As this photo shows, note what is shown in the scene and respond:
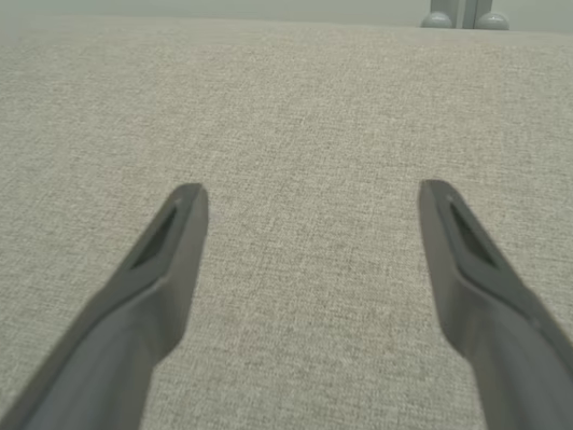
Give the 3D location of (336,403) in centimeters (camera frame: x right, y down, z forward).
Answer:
(1.7, 6.1, 18.1)

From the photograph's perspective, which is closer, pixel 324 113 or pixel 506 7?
pixel 324 113

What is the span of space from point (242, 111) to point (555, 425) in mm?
258

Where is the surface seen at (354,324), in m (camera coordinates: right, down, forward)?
(0.025, 0.040, 0.199)

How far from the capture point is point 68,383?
67 mm

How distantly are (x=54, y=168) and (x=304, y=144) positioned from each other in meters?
0.133

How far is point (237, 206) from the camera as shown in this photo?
0.807 feet

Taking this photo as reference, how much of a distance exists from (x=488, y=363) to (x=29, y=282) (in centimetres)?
20.4

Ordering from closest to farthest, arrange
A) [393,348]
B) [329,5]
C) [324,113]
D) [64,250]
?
[393,348], [64,250], [324,113], [329,5]

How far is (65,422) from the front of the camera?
6.4cm

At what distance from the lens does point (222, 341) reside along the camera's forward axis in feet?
0.658

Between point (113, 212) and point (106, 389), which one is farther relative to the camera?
point (113, 212)

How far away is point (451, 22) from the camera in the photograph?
675 millimetres

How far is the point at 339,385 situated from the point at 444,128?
0.496 feet

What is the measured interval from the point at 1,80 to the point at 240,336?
28.1 cm

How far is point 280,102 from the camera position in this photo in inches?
12.06

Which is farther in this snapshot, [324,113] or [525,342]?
[324,113]

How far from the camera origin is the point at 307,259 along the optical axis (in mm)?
221

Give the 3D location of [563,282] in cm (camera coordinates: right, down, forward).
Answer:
(10.5, 2.6, 20.3)

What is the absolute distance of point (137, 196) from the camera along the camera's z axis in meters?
0.259

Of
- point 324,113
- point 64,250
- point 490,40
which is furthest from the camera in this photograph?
point 490,40

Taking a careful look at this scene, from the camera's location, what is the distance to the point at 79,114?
12.49 inches

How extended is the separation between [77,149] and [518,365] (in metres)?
0.270
